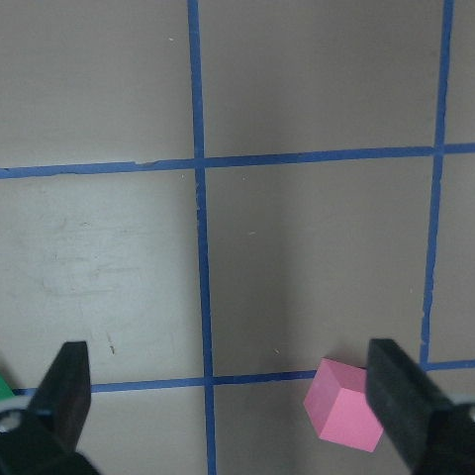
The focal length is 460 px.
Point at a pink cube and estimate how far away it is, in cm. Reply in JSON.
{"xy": [340, 415], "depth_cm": 45.7}
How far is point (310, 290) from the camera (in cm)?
49.1
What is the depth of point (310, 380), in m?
0.514
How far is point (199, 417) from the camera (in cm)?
52.0
